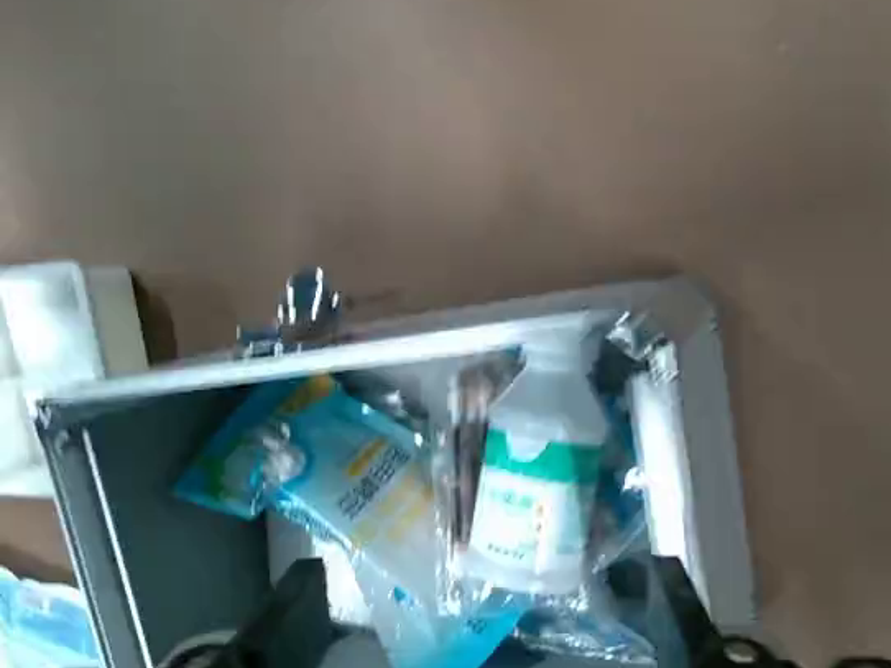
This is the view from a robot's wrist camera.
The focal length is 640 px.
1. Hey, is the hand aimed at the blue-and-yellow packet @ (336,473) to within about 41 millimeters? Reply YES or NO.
NO
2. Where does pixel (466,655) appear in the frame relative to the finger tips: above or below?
Below
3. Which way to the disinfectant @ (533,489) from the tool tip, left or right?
Right
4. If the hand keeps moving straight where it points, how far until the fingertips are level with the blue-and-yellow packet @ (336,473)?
13.3 centimeters
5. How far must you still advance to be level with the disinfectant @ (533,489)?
6.7 centimeters
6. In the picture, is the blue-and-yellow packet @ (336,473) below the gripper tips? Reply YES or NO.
NO
